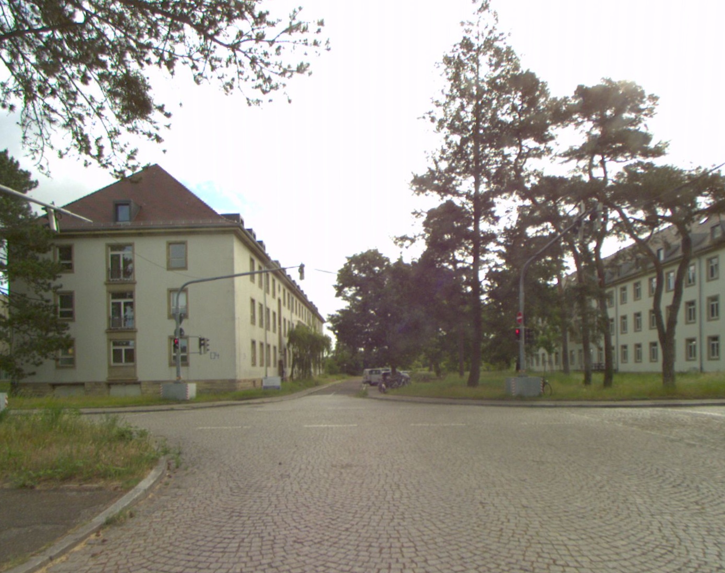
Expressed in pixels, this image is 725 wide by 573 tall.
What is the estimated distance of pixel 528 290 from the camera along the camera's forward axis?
25762 millimetres

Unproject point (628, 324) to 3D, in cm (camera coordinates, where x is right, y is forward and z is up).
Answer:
(3143, 5652, -469)

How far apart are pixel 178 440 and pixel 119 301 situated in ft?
89.4

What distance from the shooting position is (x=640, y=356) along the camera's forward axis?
53.7m

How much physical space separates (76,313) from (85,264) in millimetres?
3625

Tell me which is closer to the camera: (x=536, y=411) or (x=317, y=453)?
(x=317, y=453)

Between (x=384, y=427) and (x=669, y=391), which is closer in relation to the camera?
(x=384, y=427)

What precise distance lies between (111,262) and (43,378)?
9815 mm

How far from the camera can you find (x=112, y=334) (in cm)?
3447

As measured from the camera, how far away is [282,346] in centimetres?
5177

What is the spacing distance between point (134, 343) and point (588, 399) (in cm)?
3373

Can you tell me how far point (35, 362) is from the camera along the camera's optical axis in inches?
1133

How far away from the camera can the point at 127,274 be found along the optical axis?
3839 cm

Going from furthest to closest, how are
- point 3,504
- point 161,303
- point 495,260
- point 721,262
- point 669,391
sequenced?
point 721,262 > point 161,303 > point 495,260 > point 669,391 > point 3,504

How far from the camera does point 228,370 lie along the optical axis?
33.9m

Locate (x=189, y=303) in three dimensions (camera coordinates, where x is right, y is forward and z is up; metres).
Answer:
(-12.63, 34.73, -1.39)

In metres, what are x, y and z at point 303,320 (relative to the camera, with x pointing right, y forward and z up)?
(-8.60, 68.94, -5.10)

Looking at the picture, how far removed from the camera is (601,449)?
9.29 meters

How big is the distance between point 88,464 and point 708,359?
5017cm

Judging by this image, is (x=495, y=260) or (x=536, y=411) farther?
(x=495, y=260)

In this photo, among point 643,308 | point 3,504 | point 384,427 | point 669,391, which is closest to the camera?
point 3,504

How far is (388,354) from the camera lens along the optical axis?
142ft

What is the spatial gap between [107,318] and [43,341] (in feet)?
18.4
